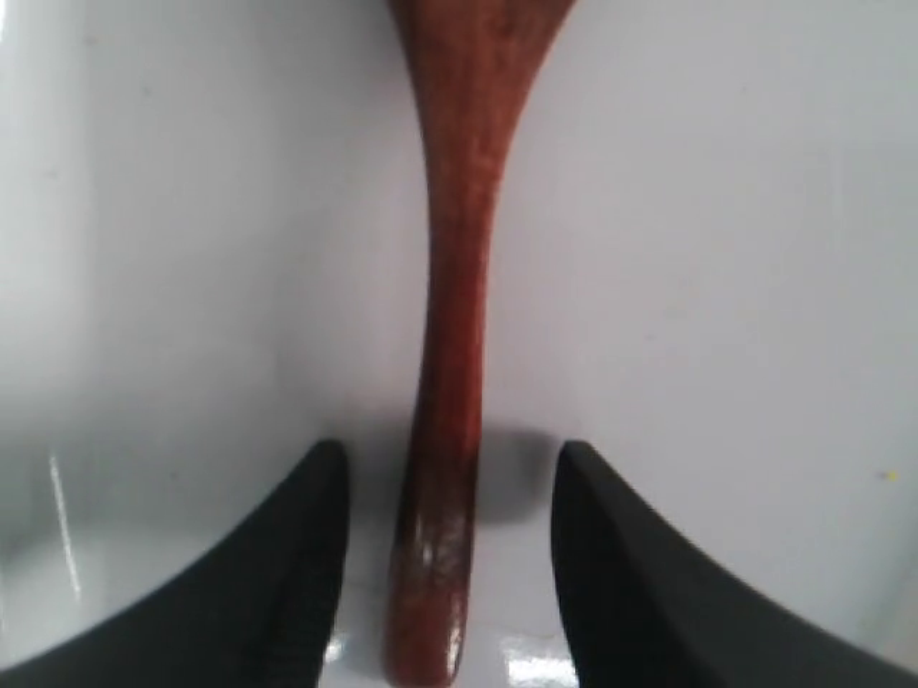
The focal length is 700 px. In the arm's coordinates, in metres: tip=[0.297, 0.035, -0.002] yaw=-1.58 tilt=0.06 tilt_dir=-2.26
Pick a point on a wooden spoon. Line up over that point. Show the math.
Wooden spoon: pixel (474, 50)
Going straight down, the gripper lands at: (452, 501)
Offset right in the image: about 0.001 m
Offset up in the image: about 0.072 m
Image right, in the arm's axes = (cos(yaw), sin(yaw)) = (cos(-1.58), sin(-1.58)) = (-0.009, -1.000)
Image up, in the arm's axes = (-sin(yaw), cos(yaw)) = (1.000, -0.009)
Move = offset right * image right + offset up * image up = 0.001 * (-0.009, -1.000) + 0.072 * (1.000, -0.009) = (0.072, -0.002) m
New position = tip + move = (0.297, 0.035) + (0.072, -0.002) = (0.369, 0.033) m
Distance to move = sqrt(0.072^2 + (-0.002)^2) = 0.072 m
Lined up before the move (within 0.02 m)? 0.072 >= 0.02, so no
